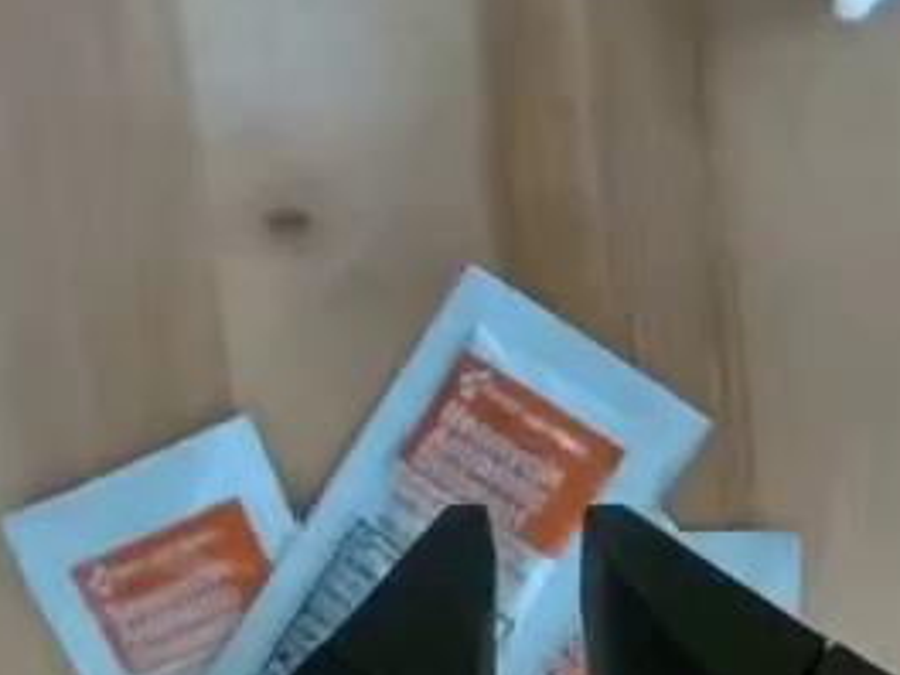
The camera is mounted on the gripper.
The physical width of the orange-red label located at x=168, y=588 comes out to 0.6in.
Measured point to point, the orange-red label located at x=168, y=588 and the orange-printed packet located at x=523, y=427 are 1.8in apart.
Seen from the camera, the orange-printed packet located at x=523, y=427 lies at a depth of 5.0in.
